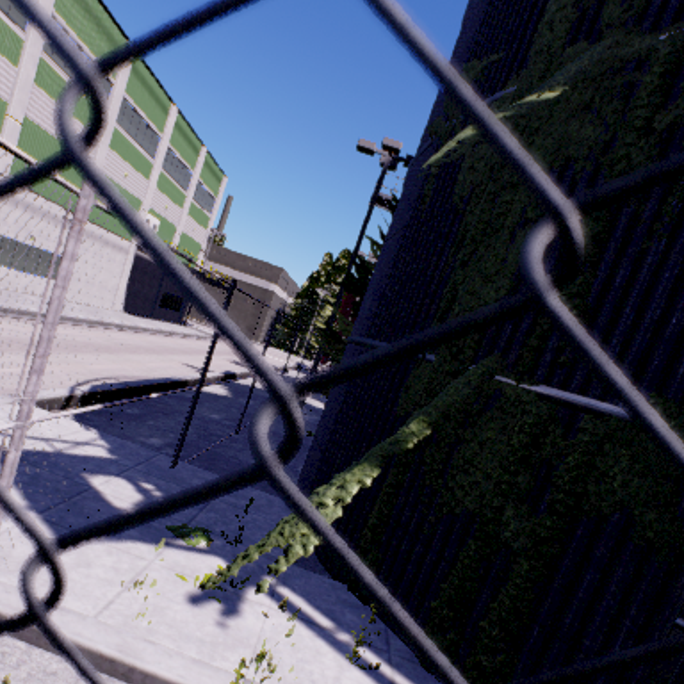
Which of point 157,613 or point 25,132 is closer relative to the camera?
point 157,613

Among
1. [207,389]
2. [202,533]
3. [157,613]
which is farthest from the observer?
[207,389]

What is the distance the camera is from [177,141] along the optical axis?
147ft

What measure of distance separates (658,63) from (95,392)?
10.7 metres

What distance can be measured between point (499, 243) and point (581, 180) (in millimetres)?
868

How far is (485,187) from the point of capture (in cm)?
677

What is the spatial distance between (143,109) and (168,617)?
39398 millimetres

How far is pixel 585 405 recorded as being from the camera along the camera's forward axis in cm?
482

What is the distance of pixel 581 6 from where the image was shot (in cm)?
649

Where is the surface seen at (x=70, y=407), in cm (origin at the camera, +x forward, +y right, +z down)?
(1083, -542, 132)

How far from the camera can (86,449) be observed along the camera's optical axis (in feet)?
25.7

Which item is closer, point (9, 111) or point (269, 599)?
point (269, 599)

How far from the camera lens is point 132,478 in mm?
7347

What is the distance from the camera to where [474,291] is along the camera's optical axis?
6041 millimetres

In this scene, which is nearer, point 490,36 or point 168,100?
point 490,36

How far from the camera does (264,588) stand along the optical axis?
438 centimetres

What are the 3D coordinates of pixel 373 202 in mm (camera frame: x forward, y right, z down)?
(21903, 1018, -4912)

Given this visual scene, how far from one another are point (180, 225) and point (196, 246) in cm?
651

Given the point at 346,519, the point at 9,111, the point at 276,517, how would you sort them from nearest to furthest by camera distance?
the point at 346,519, the point at 276,517, the point at 9,111

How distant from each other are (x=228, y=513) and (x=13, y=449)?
13.3 feet

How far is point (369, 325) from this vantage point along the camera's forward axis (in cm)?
863

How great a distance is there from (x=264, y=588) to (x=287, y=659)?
65 cm

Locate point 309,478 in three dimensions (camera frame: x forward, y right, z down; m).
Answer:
(8.95, -0.55, 2.23)
